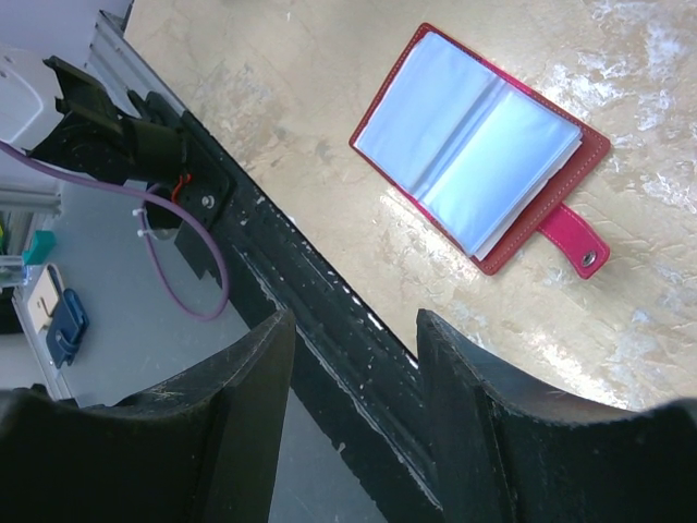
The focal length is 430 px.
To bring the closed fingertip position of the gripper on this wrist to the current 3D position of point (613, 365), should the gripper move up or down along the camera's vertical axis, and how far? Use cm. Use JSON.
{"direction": "down", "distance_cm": 3.8}

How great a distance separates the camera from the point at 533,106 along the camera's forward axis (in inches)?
9.96

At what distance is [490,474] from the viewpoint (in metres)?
0.069

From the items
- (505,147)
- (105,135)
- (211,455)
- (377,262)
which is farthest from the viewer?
(105,135)

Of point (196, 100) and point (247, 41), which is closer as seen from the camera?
point (247, 41)

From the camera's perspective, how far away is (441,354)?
10.7 centimetres

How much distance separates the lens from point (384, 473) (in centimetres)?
33.2

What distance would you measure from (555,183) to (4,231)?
936 mm

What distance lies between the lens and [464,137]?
0.913 feet

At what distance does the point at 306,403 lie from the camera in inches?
14.92

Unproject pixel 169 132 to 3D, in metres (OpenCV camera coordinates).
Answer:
(-0.197, -0.142, 0.447)

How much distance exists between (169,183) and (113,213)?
177mm

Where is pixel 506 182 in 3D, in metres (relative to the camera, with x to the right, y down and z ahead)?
(0.090, -0.052, 0.258)

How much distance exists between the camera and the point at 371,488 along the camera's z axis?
0.340 meters

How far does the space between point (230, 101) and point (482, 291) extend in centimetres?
32.1

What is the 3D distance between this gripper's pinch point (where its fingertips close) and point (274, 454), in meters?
0.051

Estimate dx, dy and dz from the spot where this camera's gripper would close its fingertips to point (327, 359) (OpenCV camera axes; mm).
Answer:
(-24, 59, 216)

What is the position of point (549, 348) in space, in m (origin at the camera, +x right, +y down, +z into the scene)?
(0.119, 0.049, 0.264)

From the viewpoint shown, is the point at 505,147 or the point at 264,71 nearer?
the point at 505,147

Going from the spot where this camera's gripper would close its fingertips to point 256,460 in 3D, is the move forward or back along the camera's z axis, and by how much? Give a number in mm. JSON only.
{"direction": "back", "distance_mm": 52}

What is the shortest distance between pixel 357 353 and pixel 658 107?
254mm

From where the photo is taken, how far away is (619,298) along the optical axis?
9.47 inches

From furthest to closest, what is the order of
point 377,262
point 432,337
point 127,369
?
point 127,369
point 377,262
point 432,337

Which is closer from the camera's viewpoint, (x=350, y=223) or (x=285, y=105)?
(x=350, y=223)

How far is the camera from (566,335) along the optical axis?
0.257 metres

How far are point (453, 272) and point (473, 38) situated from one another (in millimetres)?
158

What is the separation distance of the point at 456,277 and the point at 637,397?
0.126 meters
